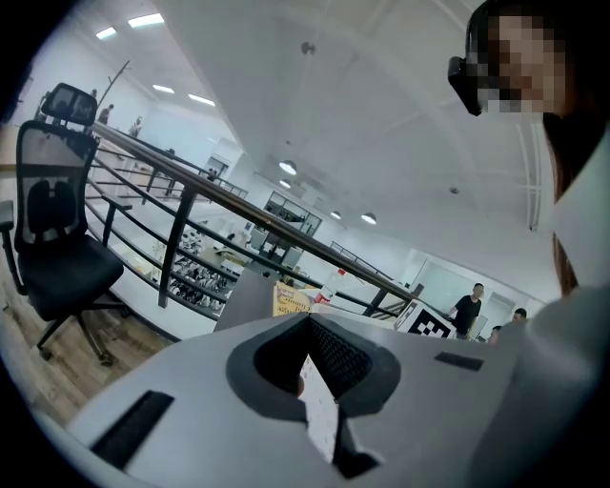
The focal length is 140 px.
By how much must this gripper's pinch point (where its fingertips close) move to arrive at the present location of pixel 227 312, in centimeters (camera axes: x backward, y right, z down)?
(-25.2, -23.6, 14.8)

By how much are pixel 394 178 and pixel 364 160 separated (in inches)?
39.10

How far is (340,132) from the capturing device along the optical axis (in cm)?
309.9

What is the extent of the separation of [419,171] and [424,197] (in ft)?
3.322

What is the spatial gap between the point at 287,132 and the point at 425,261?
22.336 ft

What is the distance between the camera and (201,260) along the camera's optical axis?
2.388 ft

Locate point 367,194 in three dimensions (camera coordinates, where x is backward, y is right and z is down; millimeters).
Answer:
(-5036, 2262, -1776)

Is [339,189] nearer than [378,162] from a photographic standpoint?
No

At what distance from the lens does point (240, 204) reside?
656 millimetres

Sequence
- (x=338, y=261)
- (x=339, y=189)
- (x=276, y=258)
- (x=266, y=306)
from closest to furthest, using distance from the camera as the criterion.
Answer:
1. (x=266, y=306)
2. (x=338, y=261)
3. (x=339, y=189)
4. (x=276, y=258)

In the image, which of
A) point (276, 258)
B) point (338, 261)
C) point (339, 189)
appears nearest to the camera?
point (338, 261)

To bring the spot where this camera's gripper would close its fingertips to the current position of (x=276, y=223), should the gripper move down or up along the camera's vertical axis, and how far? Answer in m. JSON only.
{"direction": "up", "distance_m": 0.148}

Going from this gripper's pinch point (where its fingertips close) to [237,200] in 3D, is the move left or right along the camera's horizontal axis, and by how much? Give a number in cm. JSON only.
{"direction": "left", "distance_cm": 34.5}

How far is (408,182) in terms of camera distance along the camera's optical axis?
131.97 inches

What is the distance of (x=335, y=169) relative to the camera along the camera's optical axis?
15.226ft

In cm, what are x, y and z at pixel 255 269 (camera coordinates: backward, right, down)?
(-673.2, -246.7, 130.8)

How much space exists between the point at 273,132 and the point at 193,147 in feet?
9.648

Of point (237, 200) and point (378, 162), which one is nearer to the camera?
point (237, 200)

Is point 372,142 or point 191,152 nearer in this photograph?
point 372,142

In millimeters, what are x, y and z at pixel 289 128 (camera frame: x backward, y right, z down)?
(-3661, -526, -3427)

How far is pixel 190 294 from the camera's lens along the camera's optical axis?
3.334 metres

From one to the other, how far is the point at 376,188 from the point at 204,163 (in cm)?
600.3

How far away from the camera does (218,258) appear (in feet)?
21.002

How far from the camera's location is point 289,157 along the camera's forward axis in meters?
5.280

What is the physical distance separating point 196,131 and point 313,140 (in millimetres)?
4283

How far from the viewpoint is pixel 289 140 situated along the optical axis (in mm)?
4241

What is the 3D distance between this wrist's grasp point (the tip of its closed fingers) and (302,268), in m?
9.285
